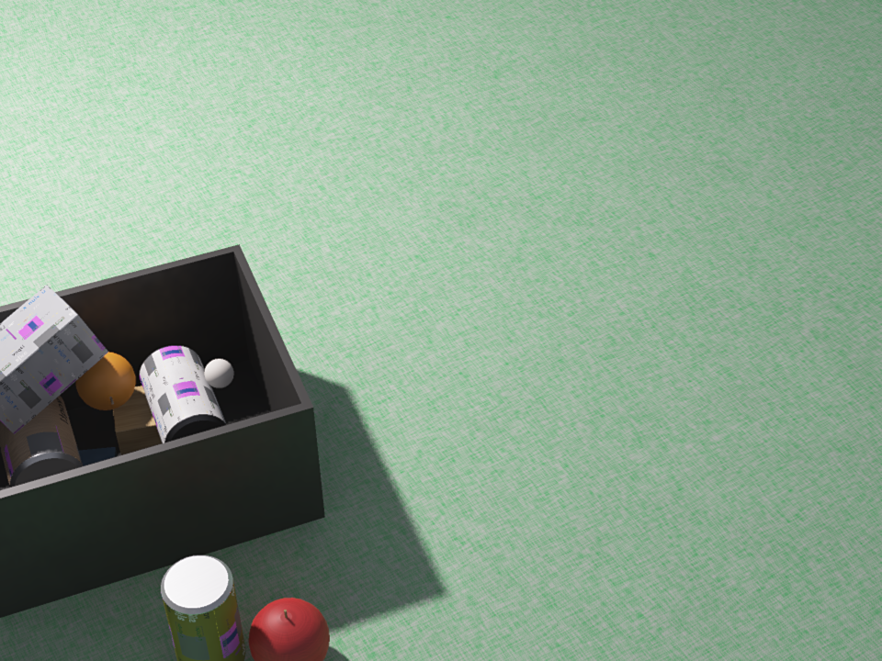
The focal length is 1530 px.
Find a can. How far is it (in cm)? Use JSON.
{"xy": [179, 393], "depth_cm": 154.8}
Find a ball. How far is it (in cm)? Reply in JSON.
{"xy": [219, 373], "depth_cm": 157.1}
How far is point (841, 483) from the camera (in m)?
1.630
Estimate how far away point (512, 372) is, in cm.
175.4
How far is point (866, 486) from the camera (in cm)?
162.6
